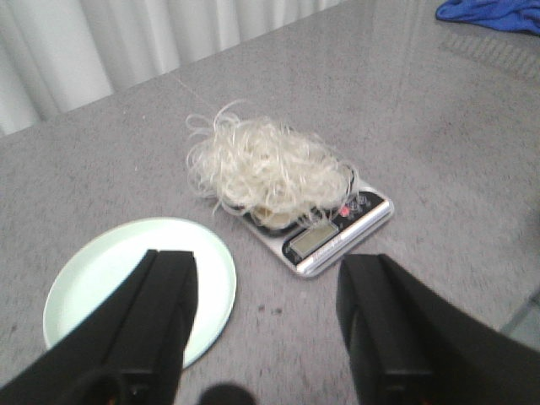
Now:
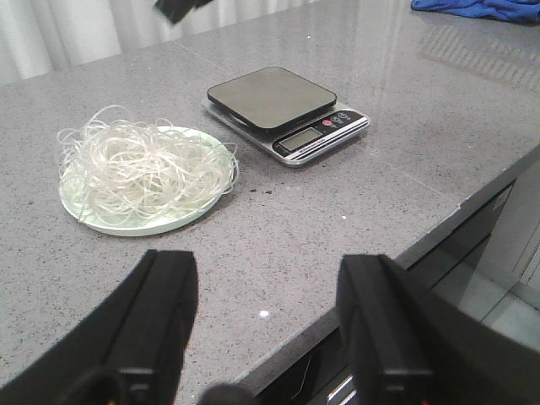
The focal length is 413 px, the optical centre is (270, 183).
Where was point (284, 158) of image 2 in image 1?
[296, 268]
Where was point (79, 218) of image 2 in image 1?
hidden
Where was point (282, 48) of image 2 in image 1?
[290, 83]
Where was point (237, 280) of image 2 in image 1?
out of view
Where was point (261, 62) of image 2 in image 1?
[267, 105]
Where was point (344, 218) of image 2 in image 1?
hidden
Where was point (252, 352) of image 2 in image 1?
out of view
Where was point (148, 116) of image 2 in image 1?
[142, 191]
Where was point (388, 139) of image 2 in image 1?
[414, 227]
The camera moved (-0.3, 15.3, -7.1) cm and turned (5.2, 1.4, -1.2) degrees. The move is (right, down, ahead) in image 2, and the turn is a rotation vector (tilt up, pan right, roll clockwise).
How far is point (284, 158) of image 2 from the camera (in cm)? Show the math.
In image 1: (296, 268)
Lens distortion: small
With the camera's turn undone = (296, 268) rotated by (-5.2, -1.4, 1.2) degrees = (284, 308)
Parallax in y = 308 − 158 = 150 px
Pixels from centre = 308 − 183 = 125 px
Depth = (focal length × move down − pixels from centre × move ahead) ÷ parallax = (413 × 15.3 − 125 × (-7.1)) ÷ 150 = (6318.9 − (-887.5)) ÷ 150 = 7206.4 ÷ 150 = 48.0 cm
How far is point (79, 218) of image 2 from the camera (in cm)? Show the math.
In image 1: hidden, so can't triangulate
Depth ≈ 40.4 cm
